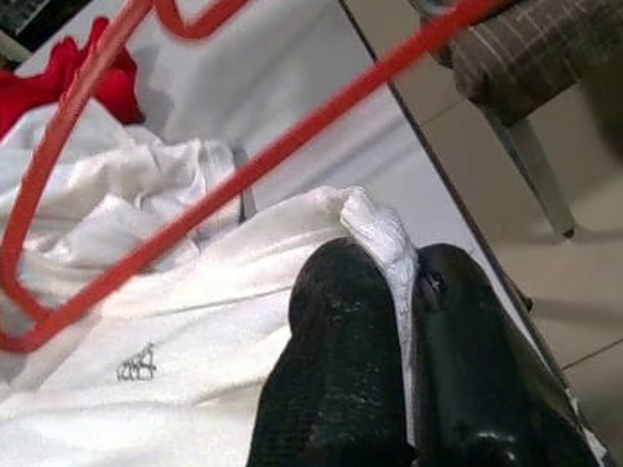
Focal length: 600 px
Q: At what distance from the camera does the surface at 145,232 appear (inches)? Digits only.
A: 9.1
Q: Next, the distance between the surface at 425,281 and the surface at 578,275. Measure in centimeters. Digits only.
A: 92.0
